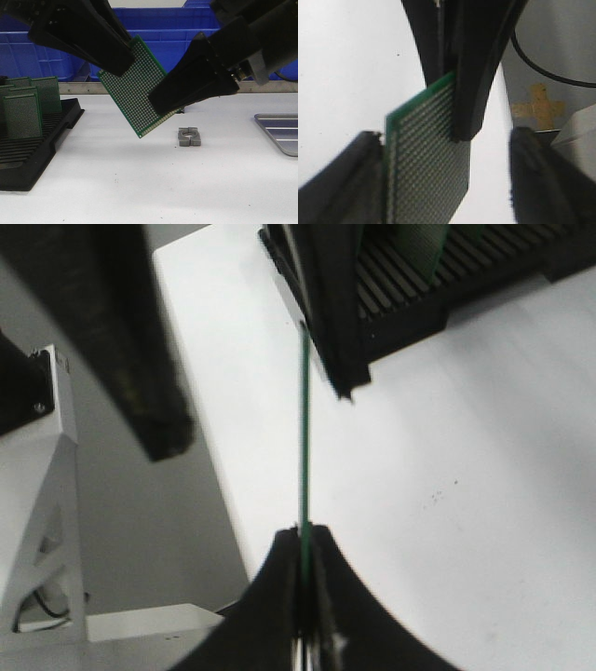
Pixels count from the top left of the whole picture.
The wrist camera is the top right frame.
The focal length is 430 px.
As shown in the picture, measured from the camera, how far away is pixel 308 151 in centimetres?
32.2

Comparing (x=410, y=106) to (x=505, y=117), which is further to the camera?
(x=505, y=117)

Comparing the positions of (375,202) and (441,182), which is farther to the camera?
(441,182)

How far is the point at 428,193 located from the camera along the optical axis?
142 millimetres

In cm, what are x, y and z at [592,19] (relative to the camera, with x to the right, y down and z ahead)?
(44.8, -28.2, 131.3)

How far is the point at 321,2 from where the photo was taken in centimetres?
37.1

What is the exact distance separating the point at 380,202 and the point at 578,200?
50mm

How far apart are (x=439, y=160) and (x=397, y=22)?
240mm

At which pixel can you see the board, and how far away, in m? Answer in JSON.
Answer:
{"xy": [425, 193], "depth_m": 0.139}

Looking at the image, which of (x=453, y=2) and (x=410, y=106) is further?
(x=453, y=2)

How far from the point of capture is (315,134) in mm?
326

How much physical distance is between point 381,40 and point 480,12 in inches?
9.29

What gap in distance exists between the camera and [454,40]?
145 mm

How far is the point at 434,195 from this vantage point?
148 millimetres

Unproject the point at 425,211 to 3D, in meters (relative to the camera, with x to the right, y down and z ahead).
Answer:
(-0.007, 0.031, 0.143)

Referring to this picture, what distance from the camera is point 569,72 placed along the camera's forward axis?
124.9cm

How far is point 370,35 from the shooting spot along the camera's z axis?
0.360 meters

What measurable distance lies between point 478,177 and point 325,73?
0.475 feet
